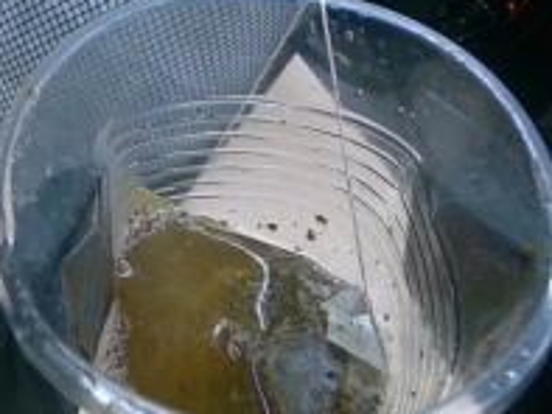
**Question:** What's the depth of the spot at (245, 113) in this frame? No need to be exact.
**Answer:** 14 centimetres

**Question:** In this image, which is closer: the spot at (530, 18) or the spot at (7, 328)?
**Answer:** The spot at (7, 328)

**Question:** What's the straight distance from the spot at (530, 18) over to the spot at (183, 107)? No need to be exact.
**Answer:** 204 centimetres

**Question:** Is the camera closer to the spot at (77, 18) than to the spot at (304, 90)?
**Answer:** No

